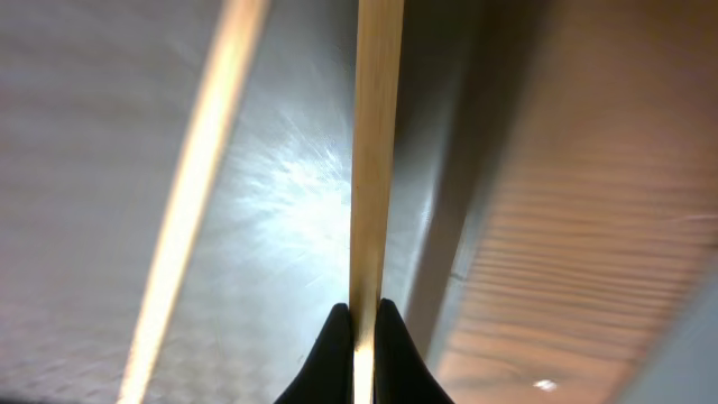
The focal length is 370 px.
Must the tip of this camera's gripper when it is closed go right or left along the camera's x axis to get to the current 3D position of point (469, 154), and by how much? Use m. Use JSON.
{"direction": "right", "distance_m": 0.036}

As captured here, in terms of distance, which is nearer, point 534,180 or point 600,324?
point 534,180

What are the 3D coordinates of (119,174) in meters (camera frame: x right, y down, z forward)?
(-0.083, -0.009, 0.127)

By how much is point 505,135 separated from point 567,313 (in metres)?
0.083

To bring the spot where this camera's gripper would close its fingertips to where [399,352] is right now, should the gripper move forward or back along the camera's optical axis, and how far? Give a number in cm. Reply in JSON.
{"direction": "back", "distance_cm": 2.5}

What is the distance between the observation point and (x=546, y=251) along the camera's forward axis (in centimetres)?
13.1

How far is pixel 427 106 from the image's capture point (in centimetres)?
10.8

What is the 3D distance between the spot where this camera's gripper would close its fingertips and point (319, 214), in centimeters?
4.7

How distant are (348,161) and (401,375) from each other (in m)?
0.071

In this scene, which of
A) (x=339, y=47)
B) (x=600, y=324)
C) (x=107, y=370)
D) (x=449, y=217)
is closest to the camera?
(x=339, y=47)

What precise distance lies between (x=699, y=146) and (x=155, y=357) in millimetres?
231

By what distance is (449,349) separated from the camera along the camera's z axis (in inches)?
6.33

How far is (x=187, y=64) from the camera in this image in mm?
107

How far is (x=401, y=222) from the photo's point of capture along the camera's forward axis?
12.8 cm

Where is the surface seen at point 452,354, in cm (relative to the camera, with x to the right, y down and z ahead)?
(4.3, 6.9, 16.2)

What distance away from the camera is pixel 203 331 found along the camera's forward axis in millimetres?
164

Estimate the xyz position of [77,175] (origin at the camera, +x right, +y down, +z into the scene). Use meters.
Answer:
(-0.099, -0.009, 0.128)

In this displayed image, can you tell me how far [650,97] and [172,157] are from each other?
148 mm

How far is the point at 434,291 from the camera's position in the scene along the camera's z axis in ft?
0.460

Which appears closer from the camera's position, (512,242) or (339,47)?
(339,47)

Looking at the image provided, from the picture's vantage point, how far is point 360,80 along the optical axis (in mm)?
103

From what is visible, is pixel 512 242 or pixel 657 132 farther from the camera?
pixel 512 242

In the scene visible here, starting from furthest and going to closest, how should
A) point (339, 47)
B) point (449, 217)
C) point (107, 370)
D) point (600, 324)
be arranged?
point (107, 370)
point (600, 324)
point (449, 217)
point (339, 47)

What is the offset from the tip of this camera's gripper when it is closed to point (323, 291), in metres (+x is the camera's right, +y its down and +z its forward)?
(-0.013, 0.002, 0.052)

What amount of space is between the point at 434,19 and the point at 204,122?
7.5 centimetres

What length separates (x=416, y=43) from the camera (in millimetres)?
100

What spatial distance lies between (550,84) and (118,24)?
0.408 ft
